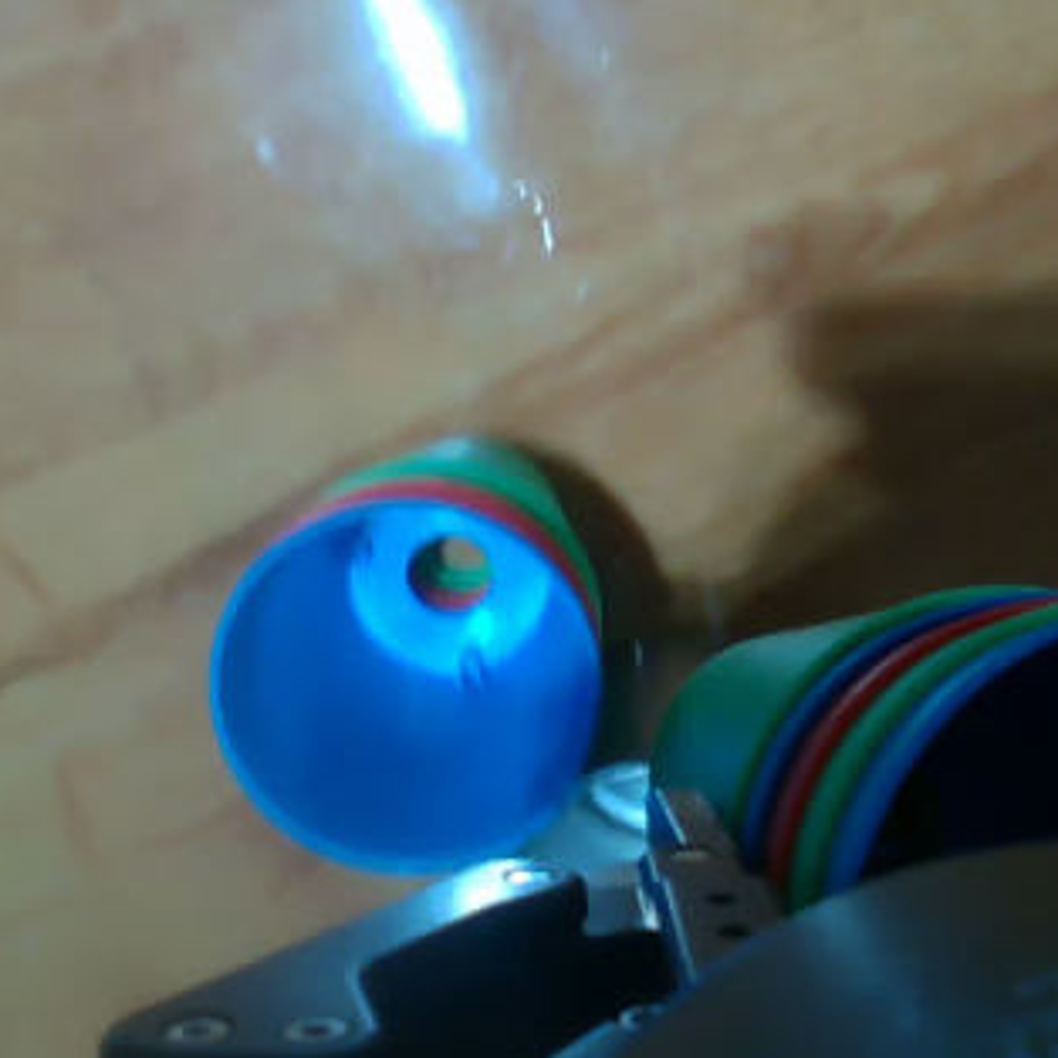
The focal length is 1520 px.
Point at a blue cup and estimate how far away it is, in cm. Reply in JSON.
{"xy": [403, 701], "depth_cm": 37.2}
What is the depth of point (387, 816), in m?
0.319
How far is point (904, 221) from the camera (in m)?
0.407
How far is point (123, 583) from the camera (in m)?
0.441
